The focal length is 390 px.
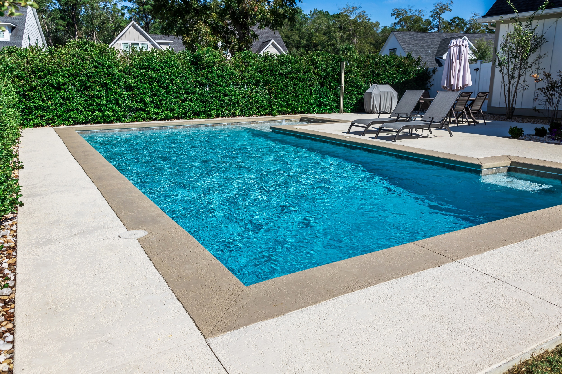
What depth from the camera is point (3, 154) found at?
4000mm

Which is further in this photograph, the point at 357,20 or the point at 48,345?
the point at 357,20

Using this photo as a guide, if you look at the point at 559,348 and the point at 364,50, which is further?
the point at 364,50

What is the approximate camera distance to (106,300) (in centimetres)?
243

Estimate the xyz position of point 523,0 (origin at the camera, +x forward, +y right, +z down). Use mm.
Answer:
(13336, 8272, -6371)

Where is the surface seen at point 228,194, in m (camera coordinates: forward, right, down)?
(6.00, -0.81, 0.11)

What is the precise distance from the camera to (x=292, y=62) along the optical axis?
16.1 m

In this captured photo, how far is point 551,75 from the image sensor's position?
42.0 feet

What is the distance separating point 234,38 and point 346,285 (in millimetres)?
23356

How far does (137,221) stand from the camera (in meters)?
3.80

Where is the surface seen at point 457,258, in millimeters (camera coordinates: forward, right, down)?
(2959, 1337, 542)

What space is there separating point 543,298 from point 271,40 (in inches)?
1332

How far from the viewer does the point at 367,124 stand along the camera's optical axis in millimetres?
10094

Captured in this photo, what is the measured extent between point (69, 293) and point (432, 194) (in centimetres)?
500

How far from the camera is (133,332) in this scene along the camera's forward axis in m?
2.09

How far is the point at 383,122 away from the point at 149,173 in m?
5.91

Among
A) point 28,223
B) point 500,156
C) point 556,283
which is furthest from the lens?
point 500,156

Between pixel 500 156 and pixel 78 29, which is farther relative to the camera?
pixel 78 29

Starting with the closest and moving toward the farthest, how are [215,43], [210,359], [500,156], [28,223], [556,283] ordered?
[210,359] < [556,283] < [28,223] < [500,156] < [215,43]

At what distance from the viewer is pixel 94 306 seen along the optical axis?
237 centimetres

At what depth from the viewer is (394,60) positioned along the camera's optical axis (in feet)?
59.5

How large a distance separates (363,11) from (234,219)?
54219 mm

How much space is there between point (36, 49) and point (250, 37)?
1433cm
